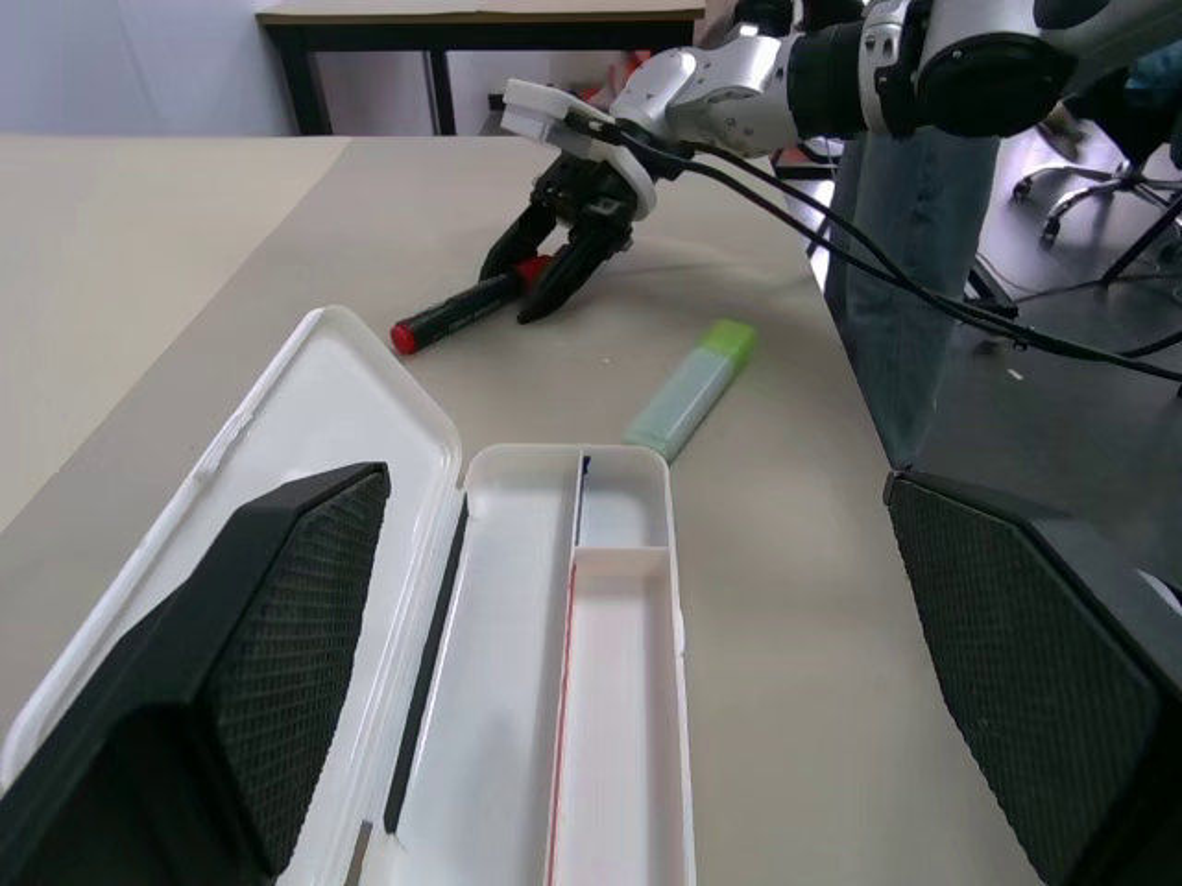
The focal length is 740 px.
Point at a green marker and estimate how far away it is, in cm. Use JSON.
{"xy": [691, 392], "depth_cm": 36.6}
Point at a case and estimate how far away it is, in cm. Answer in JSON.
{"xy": [510, 748], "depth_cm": 22.8}
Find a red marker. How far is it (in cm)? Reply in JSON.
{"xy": [420, 331], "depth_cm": 40.8}
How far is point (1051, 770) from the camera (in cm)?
6.8
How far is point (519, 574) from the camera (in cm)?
28.1
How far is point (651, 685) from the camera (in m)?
0.243
